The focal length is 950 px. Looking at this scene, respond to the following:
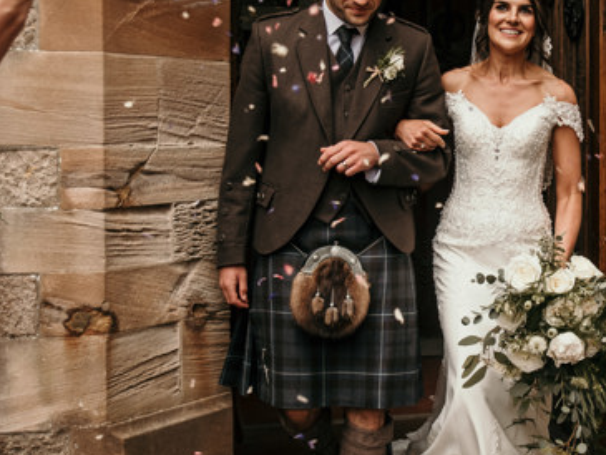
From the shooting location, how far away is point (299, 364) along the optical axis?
336 centimetres

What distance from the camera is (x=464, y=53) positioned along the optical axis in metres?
6.41

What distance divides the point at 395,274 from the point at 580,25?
5.49 ft

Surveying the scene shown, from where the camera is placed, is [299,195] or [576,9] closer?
[299,195]

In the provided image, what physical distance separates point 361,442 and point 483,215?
94 cm

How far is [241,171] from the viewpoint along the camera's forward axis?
3.34 meters

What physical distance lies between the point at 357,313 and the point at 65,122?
116 centimetres

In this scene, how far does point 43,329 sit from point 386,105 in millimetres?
1378

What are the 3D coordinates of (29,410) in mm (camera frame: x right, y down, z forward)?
(-897, 606, 3278)

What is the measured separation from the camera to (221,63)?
348cm

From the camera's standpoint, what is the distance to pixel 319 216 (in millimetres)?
3336

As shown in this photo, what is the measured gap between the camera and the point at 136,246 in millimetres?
3342

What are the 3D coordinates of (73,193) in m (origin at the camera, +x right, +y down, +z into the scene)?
(-0.75, -0.11, 3.24)

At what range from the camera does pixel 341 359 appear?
3.35 meters

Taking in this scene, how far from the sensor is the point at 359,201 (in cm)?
334

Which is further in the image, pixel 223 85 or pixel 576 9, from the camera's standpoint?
pixel 576 9

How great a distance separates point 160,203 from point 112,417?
2.45 feet

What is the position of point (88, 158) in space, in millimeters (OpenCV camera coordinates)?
(-699, -230, 3224)

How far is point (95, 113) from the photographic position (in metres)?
3.21

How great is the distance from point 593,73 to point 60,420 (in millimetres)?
2594
